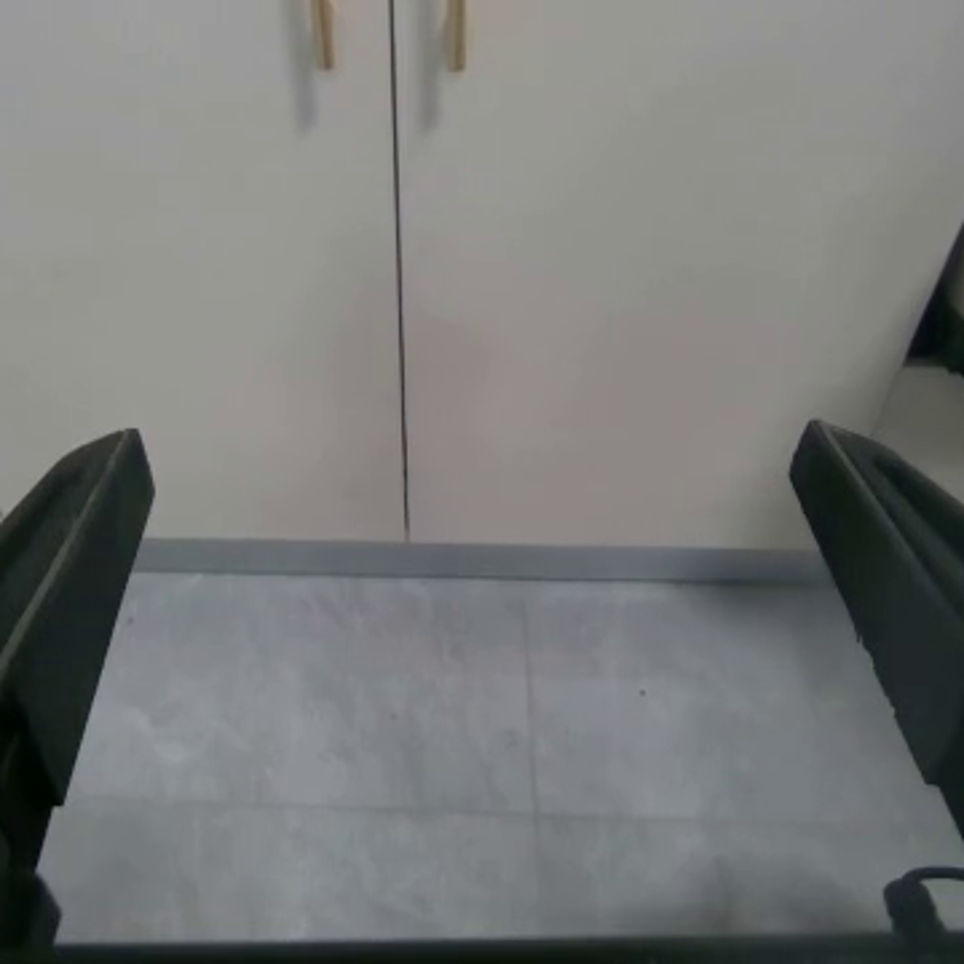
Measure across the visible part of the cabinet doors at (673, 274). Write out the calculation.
True span ≈ 41.2 cm
Edges: (403, 274), (935, 274)
Span in pixels = 935 - 403 = 532 px
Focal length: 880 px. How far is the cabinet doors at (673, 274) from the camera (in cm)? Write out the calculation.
Depth = focal length * true span / span in pixels = 880 * 41.2 / 532 = 68.2 cm
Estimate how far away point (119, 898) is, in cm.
75.8
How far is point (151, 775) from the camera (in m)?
0.841
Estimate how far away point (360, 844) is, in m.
0.792
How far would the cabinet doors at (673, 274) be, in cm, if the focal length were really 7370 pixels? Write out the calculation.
Depth = focal length * true span / span in pixels = 7370 * 41.2 / 532 = 570.8 cm
